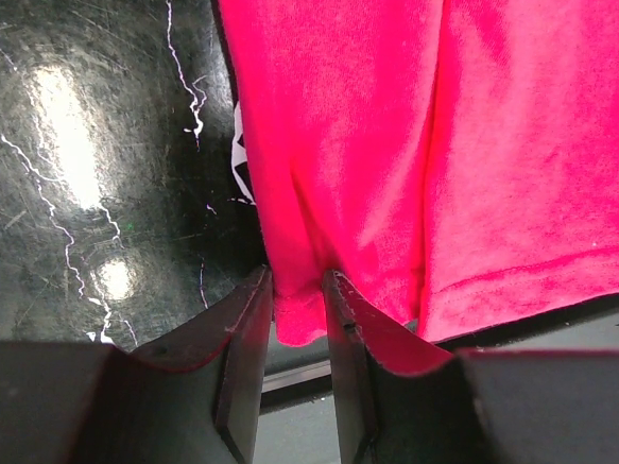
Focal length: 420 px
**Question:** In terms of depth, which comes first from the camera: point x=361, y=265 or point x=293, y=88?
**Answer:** The nearer one is point x=293, y=88.

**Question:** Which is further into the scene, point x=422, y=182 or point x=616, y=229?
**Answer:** Point x=616, y=229 is further away.

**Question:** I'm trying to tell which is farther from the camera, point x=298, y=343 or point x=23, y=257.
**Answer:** Point x=298, y=343 sits farther back.

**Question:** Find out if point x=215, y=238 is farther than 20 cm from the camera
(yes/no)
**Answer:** No.

